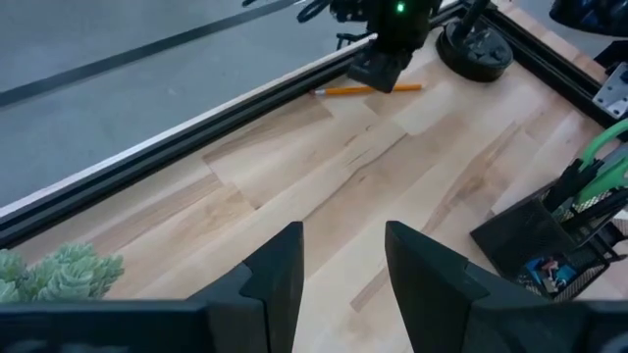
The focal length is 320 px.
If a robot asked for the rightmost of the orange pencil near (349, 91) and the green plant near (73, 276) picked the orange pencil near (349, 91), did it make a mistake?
No
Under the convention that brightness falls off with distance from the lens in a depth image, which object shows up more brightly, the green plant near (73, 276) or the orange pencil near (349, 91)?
The green plant
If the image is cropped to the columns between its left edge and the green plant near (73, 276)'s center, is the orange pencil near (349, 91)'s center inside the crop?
No
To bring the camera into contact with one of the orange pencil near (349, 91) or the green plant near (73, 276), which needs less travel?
The green plant
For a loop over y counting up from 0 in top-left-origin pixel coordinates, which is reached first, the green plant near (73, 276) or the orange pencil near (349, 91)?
The orange pencil
